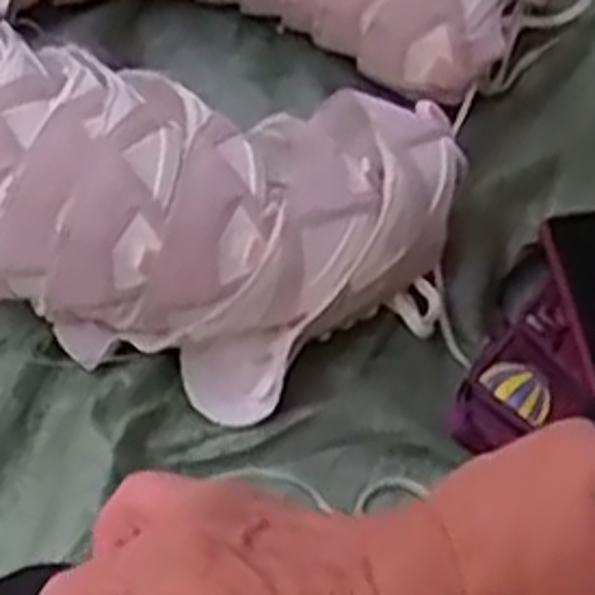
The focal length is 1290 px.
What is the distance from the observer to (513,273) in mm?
940

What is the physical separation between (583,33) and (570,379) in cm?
30.1

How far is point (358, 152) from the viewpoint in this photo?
0.85 metres

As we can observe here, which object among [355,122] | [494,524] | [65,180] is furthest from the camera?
[355,122]

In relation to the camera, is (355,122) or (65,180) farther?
(355,122)

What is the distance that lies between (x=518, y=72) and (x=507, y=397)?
11.66 inches

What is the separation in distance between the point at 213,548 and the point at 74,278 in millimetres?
485

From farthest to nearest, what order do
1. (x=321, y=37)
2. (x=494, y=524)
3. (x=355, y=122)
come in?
(x=321, y=37) → (x=355, y=122) → (x=494, y=524)

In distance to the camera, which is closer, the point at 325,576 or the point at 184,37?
the point at 325,576

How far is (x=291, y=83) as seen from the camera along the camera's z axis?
96.5 centimetres

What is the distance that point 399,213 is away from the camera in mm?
797

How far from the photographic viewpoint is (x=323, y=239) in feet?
2.57

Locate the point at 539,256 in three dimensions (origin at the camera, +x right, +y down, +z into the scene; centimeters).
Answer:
(16.8, -2.8, 91.9)

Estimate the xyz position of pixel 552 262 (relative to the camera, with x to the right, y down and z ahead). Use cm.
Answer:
(17.1, -2.3, 89.0)

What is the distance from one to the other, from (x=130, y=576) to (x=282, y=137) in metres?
0.56

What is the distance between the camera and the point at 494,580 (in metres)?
0.30

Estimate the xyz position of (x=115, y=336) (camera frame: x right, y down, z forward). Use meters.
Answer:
(-0.117, 0.025, 0.829)

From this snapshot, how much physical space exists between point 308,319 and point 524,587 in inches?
19.83

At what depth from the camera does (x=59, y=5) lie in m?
0.99

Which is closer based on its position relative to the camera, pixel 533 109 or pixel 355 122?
pixel 355 122

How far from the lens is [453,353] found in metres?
0.88

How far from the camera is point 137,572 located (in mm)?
315

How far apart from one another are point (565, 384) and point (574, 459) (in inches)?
20.99
